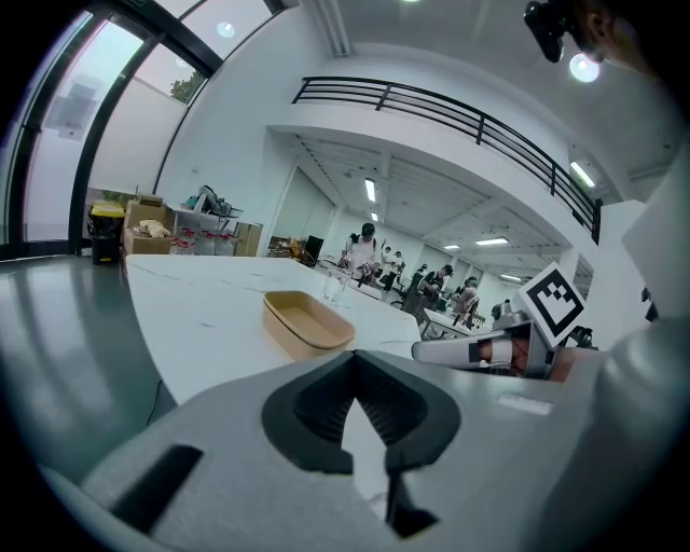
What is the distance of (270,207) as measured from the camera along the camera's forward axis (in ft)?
10.024

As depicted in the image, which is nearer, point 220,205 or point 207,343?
point 207,343

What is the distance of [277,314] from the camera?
236mm

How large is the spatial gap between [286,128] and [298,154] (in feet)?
3.370

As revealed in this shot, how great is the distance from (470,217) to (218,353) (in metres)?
4.053

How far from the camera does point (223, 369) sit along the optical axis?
151 mm

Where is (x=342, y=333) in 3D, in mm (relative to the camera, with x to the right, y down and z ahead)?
(-11, 115, 308)

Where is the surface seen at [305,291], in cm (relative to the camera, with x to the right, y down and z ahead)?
(-13.5, 5.4, 51.2)

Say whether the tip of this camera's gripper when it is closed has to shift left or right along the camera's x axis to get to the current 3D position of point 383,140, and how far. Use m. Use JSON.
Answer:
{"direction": "right", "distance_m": 0.446}

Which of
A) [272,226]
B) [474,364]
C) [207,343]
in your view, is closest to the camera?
[474,364]

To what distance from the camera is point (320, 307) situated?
0.339 m

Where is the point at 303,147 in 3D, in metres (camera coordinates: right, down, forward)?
(-0.956, -2.769, 2.930)

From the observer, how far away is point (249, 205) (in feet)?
8.374

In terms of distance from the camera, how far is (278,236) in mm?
3753

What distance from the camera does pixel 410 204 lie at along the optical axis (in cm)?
398.0

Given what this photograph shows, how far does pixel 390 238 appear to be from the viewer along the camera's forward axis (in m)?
4.984

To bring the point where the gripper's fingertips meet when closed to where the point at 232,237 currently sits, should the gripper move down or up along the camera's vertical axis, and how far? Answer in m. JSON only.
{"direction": "up", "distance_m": 0.566}

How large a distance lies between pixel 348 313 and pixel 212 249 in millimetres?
2129

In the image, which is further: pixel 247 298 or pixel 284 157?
pixel 284 157

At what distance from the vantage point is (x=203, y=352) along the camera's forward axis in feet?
0.511

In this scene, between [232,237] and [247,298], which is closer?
[247,298]

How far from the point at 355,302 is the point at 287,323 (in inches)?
15.48

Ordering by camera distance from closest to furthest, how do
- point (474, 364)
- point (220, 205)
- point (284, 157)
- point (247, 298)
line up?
point (474, 364) → point (247, 298) → point (220, 205) → point (284, 157)

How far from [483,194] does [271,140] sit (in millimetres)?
3795

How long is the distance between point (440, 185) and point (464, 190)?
44.7cm

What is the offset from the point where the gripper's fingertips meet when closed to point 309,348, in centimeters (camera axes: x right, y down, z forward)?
(-5.9, 4.8, 9.8)

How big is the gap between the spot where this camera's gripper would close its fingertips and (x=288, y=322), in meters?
0.151
